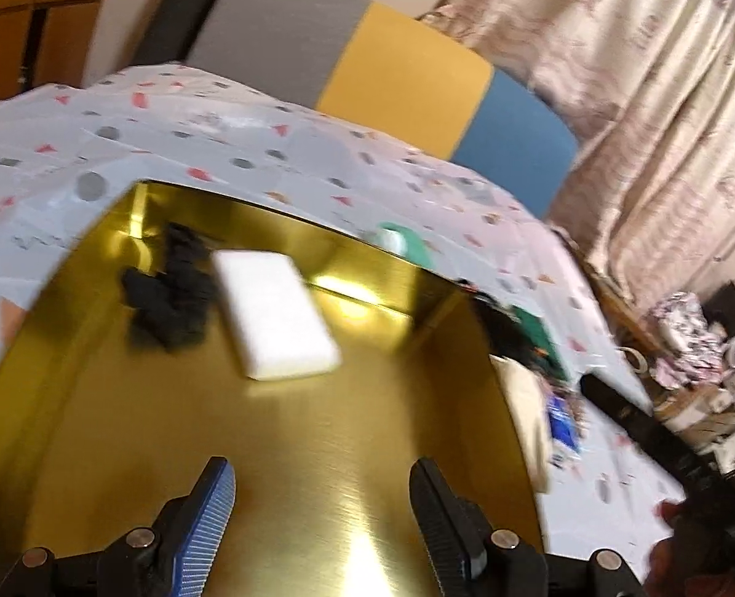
[request] what depth is the spot at pixel (383, 524) at
Reply in plain English.
[reply] That's 18.1 centimetres.
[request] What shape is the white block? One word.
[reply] Rectangular
[request] Estimate the extra distance from the camera to the spot at pixel (458, 222) compared with the spot near (170, 297). Reply in plain English.
[reply] That's about 50.4 centimetres.
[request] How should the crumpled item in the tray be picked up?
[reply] Pinch a raised fold gently and lift it straight up.
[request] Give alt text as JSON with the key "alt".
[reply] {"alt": "A gripper over a shiny gold tray holding a white block and a crumpled black item, on a table with a patterned cover"}
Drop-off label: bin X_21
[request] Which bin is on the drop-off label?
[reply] The label says bin X_21.
